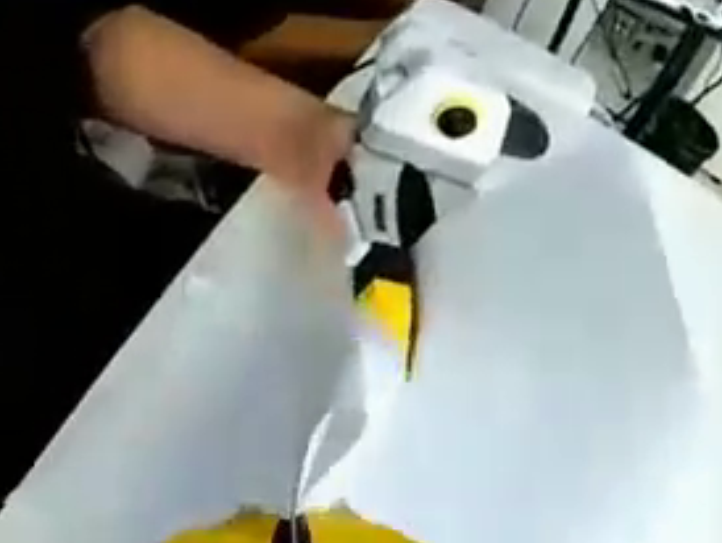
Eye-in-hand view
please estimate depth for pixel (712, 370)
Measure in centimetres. 40
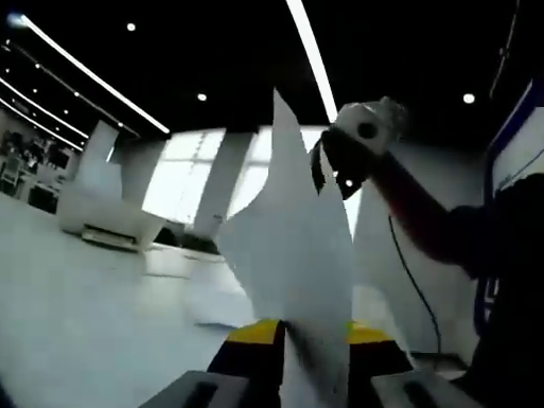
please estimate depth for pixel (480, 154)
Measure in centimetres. 195
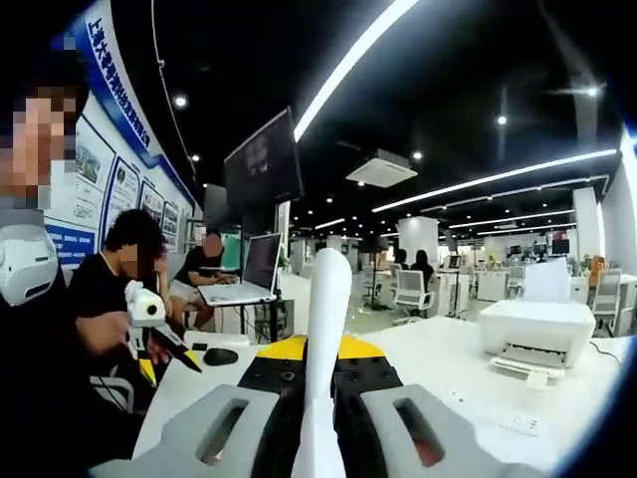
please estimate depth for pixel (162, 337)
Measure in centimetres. 30
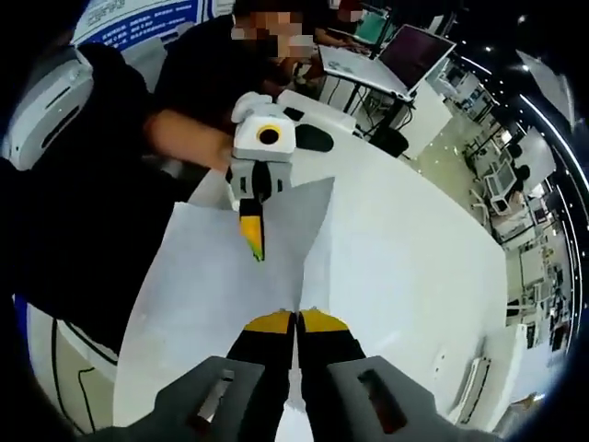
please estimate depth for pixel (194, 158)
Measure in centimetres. 31
